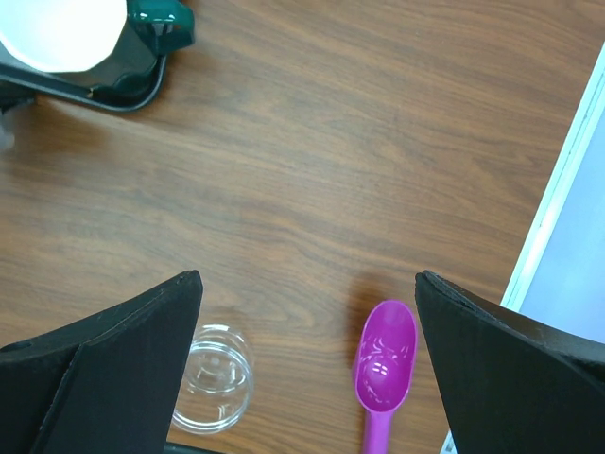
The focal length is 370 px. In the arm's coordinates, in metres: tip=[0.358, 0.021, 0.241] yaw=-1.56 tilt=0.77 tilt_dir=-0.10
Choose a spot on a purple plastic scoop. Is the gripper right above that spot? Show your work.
Purple plastic scoop: at (383, 368)
Going straight down, the gripper lands at: (285, 225)
Gap right in the image ≈ 0.102 m
Gap up in the image ≈ -0.151 m
Image right, in the arm's axes = (cos(yaw), sin(yaw)) = (cos(-1.56), sin(-1.56)) = (0.011, -1.000)
Image up, in the arm's axes = (-sin(yaw), cos(yaw)) = (1.000, 0.011)
Move = gap right · image right + gap up · image up = 0.102 · (0.011, -1.000) + (-0.151) · (1.000, 0.011) = (-0.150, -0.104) m
Target = tip + move = (0.358, 0.021) + (-0.150, -0.104) = (0.208, -0.083) m
Length of the move = √((-0.150)² + (-0.104)²) = 0.183 m
Lined up (within 0.02 m)? 0.183 ≥ 0.02, so no
